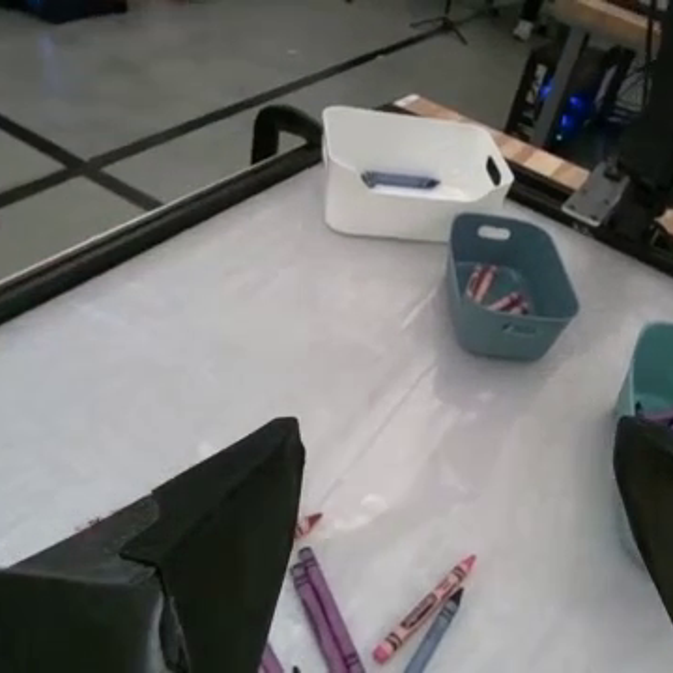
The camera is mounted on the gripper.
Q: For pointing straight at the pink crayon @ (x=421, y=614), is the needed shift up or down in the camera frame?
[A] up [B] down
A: B
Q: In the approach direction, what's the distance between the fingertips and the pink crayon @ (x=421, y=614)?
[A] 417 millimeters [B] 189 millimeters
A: B
